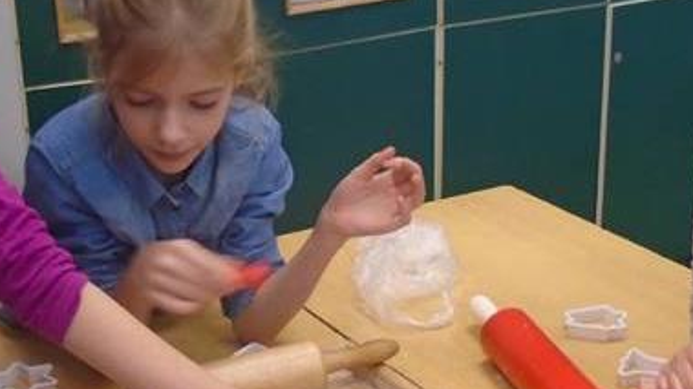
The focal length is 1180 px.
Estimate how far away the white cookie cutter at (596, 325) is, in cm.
119.4
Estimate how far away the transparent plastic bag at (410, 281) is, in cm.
127.7
